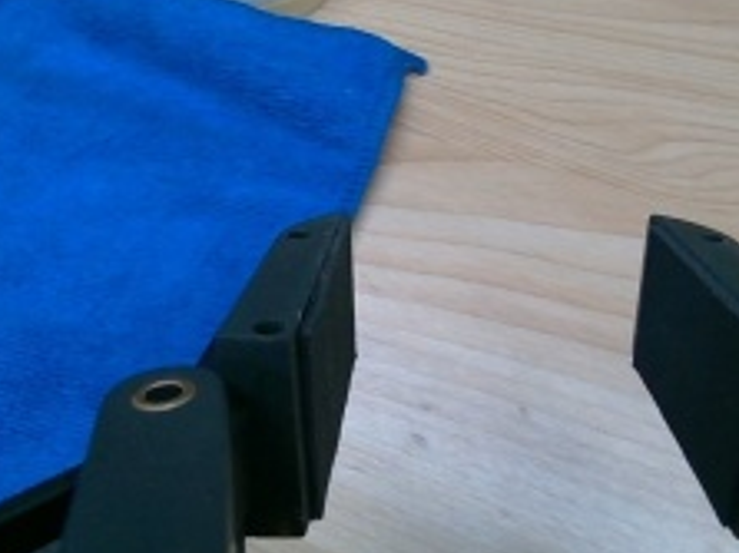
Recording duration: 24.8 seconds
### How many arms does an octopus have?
An octopus has eight arms.

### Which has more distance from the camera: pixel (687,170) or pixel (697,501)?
Pixel (687,170).

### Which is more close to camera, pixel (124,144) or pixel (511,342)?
Pixel (511,342).

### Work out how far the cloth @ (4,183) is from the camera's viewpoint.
20.3 cm.

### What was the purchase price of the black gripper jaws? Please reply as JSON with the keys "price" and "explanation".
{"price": null, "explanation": "The price cannot be determined from the photo."}

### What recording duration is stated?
The stated recording duration is 24.8 seconds.

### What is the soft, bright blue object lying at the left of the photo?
It is a blue cloth, which resembles a towel.

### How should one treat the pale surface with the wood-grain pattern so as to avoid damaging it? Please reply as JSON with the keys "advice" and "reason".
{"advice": "Avoid dragging hard or sharp objects across it.", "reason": "Hard edges could scratch the surface."}

